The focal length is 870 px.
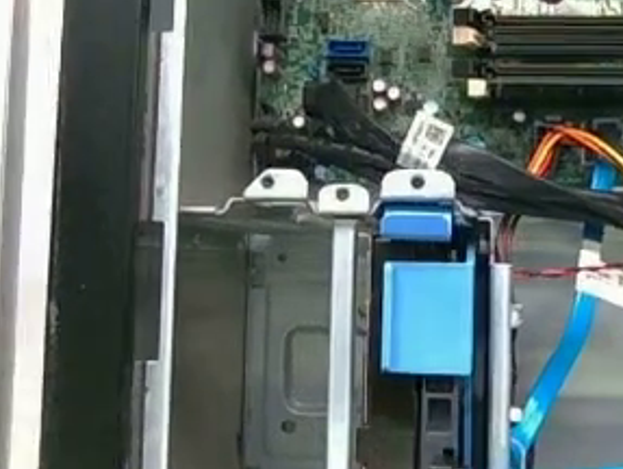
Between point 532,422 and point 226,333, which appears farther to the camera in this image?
point 226,333

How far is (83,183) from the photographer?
20.2 centimetres

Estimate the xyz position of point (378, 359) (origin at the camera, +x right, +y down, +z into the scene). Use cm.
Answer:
(1.7, 3.0, 20.8)

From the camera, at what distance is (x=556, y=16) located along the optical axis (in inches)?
12.88

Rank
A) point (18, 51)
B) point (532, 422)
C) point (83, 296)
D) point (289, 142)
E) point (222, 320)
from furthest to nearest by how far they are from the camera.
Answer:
1. point (18, 51)
2. point (222, 320)
3. point (289, 142)
4. point (532, 422)
5. point (83, 296)

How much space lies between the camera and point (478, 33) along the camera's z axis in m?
0.327

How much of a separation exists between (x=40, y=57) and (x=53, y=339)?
23.0 centimetres

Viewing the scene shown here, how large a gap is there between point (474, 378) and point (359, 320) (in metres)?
0.032

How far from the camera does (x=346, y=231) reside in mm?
209

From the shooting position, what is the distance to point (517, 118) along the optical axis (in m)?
0.327

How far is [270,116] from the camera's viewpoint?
350mm

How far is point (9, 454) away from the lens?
39.3 centimetres

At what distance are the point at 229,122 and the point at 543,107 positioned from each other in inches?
4.80

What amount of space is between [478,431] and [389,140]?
0.107 metres

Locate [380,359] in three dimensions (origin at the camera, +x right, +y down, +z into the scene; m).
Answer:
(0.017, 0.030, 0.207)

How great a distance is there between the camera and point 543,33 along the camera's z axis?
32.9 centimetres

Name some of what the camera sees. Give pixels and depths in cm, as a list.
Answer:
- disk (426,313): 20.2 cm

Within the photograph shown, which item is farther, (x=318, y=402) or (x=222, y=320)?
(x=318, y=402)
